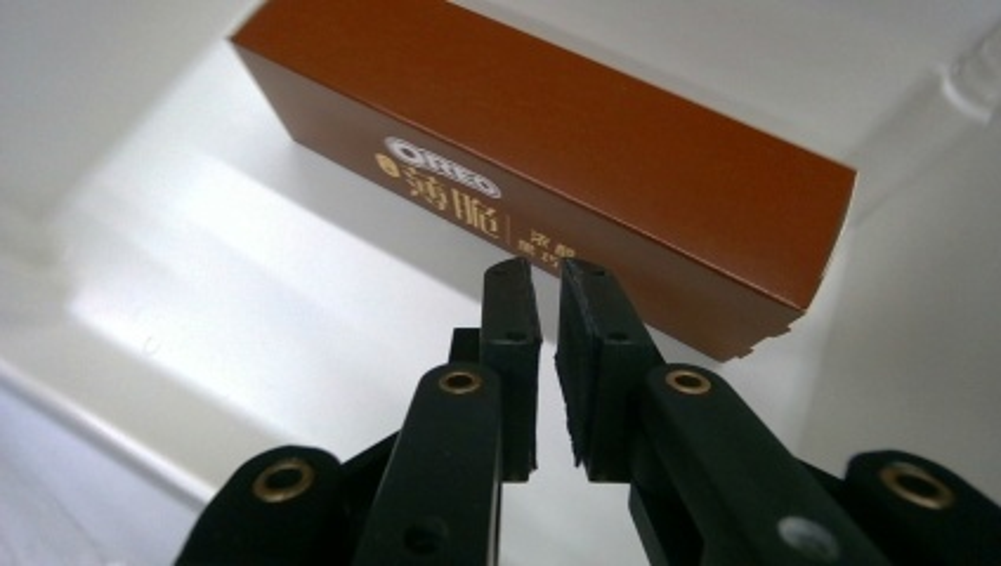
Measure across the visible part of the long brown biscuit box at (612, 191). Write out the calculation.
Real size ≈ 18.0 cm
Edges: (235, 35), (819, 278)
Size in pixels = sqrt((819 - 235)^2 + (278 - 35)^2) = 633 px
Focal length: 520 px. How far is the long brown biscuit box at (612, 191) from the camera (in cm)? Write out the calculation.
Depth = focal length * real size / size in pixels = 520 * 18.0 / 633 = 14.8 cm
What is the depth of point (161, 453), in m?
0.163
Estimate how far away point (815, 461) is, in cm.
15.6
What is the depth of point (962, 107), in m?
0.152
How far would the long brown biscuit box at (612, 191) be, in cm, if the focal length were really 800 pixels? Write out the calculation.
Depth = focal length * real size / size in pixels = 800 * 18.0 / 633 = 22.7 cm
